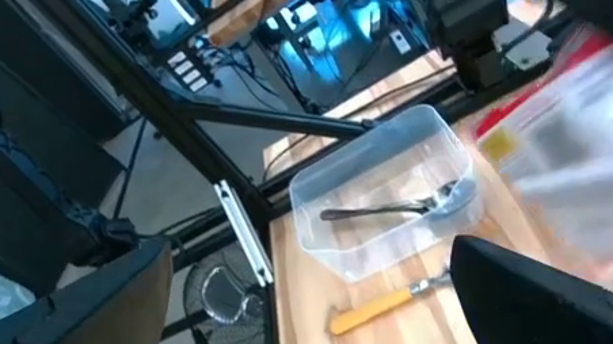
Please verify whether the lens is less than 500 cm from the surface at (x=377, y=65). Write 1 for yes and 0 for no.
1
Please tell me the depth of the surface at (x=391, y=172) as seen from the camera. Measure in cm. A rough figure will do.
~59 cm.
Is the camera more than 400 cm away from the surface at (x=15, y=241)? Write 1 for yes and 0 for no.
0
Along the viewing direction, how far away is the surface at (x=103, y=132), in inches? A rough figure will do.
~137 in.
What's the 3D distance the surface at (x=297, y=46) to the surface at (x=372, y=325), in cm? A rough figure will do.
~253 cm.
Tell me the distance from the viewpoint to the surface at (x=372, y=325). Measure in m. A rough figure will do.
~0.46 m.
